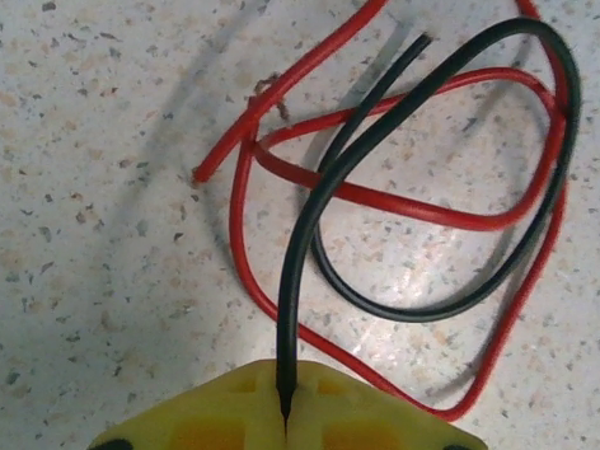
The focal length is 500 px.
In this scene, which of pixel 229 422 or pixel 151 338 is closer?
pixel 229 422

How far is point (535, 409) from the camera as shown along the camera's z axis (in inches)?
5.71

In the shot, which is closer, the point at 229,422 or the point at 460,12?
the point at 229,422

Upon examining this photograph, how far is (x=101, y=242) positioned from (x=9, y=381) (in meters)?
0.04

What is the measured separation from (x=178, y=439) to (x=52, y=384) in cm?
5.4

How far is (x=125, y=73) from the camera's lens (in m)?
0.11

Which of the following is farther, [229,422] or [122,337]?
[122,337]

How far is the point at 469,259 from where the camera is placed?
5.38 inches

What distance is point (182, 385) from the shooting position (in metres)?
0.12

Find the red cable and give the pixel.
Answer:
(407,209)

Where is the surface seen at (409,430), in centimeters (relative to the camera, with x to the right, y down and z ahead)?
(1.5, 2.8, 6.8)

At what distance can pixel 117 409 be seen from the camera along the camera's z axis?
111 millimetres

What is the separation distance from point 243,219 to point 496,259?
72 mm

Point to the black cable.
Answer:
(289, 326)

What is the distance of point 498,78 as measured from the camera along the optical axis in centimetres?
13.2

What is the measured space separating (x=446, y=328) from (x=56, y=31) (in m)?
0.12

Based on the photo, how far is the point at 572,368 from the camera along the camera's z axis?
14.8cm

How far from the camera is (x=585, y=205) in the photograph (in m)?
0.15

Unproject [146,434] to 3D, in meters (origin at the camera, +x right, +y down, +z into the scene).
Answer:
(-0.021, 0.028, 0.066)
